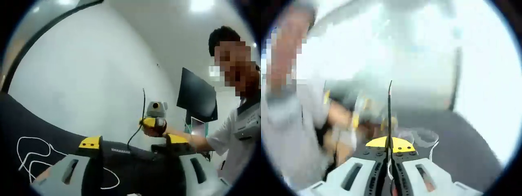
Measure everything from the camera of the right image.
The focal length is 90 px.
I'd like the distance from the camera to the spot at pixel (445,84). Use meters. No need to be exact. Roughly 0.73 m.
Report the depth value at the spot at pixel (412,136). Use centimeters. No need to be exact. Roughly 40 cm.
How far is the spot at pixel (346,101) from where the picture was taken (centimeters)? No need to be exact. Roughly 95 cm.
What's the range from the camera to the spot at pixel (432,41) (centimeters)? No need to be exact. Roughly 65 cm.
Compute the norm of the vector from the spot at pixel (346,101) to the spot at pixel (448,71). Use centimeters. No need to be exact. Roughly 118 cm.
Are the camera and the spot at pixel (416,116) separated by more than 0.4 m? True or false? True.
